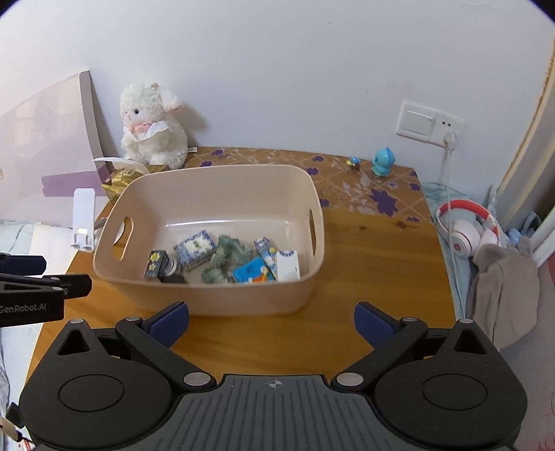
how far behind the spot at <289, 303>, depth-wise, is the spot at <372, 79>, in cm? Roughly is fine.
9 cm
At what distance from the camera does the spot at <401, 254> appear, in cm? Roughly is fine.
36 cm
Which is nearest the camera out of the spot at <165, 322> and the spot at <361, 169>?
The spot at <165, 322>
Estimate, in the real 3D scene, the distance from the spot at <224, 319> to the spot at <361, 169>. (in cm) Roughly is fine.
47 cm
